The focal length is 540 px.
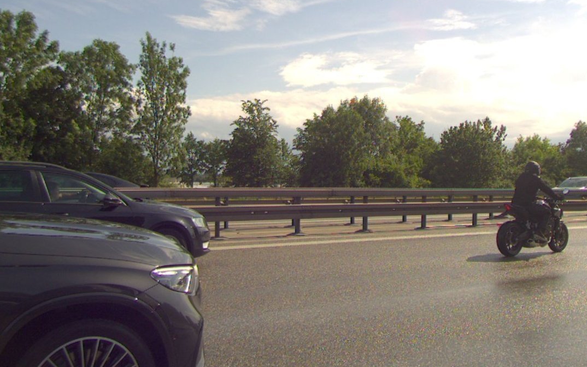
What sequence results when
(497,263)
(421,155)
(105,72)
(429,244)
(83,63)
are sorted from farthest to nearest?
(421,155)
(83,63)
(105,72)
(429,244)
(497,263)

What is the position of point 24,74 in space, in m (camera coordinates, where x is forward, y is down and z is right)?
(33.16, -6.55, -16.79)

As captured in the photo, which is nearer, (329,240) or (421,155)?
(329,240)

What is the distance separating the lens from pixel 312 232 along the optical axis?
11.9m

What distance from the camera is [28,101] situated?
109ft

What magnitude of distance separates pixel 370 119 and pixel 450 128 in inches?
339

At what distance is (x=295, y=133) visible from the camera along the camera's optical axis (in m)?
57.5

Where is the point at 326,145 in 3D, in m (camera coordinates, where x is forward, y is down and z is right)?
(43.65, -2.98, 2.68)

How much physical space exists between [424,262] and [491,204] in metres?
1.95

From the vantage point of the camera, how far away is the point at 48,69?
35.0 metres

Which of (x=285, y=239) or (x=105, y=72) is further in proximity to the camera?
(x=105, y=72)

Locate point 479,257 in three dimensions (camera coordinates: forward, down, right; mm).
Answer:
(8471, 1113, 2896)

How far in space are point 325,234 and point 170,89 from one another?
28732 mm

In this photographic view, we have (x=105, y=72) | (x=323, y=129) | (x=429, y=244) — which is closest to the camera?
(x=429, y=244)

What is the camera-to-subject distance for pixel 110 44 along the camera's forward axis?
36.8 meters

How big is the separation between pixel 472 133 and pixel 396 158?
8.20m

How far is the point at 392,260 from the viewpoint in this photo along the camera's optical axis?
28.1ft

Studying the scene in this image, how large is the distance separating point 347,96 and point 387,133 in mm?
5548

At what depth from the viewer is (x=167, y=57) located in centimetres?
3706

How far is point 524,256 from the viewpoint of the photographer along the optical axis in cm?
941

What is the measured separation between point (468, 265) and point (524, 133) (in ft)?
250

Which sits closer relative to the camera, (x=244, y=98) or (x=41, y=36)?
(x=41, y=36)

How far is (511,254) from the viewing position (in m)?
9.68
